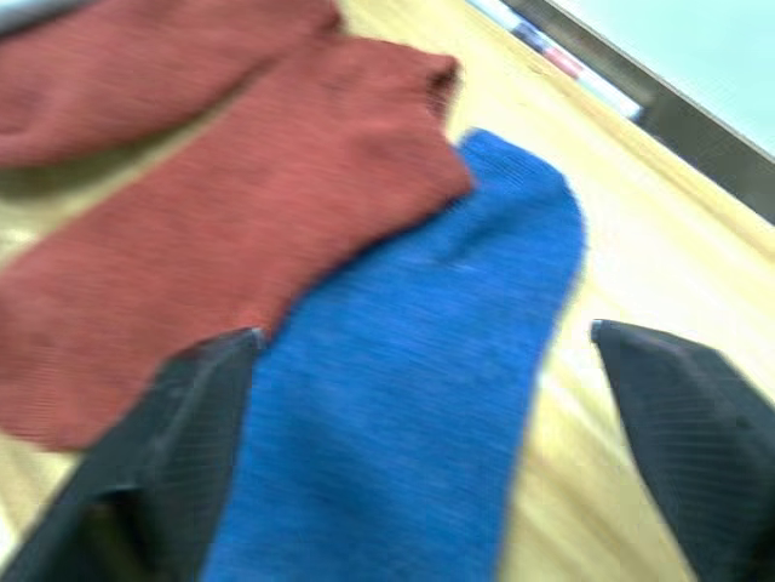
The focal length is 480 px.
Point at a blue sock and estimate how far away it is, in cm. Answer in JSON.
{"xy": [394, 382], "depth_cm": 12.7}
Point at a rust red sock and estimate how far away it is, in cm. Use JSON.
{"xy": [332, 157], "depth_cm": 16.2}
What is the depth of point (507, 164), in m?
0.165
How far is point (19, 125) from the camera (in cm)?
16.6
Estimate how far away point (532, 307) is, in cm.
14.1
